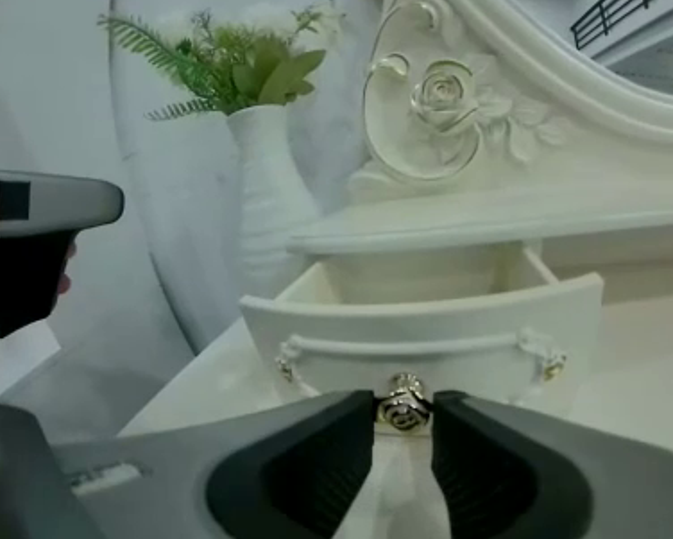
* **distance camera to the surface at (x=240, y=122) (m):** 0.226
* **distance camera to the surface at (x=518, y=99) (m):** 0.189
* **camera depth of the surface at (x=230, y=120) (m):** 0.230
* **the surface at (x=278, y=248) distance from the surface at (x=457, y=43) (m):** 0.258
* **lens-to-surface at (x=457, y=43) distance (m):** 0.190
* **direct distance the surface at (x=230, y=120)–the surface at (x=480, y=94) (m):** 0.238
* **camera depth of the surface at (x=278, y=248) (m):** 0.244
